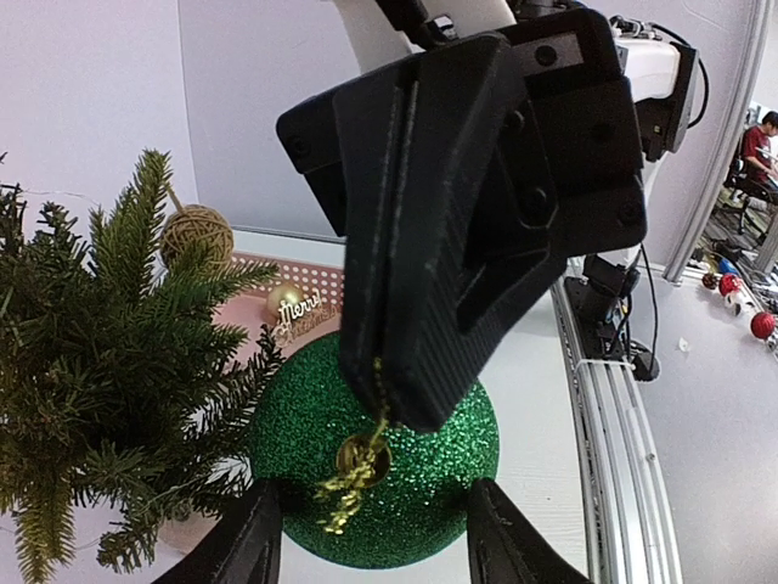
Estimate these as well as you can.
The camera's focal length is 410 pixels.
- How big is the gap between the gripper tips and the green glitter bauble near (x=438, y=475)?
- About 1.7cm.
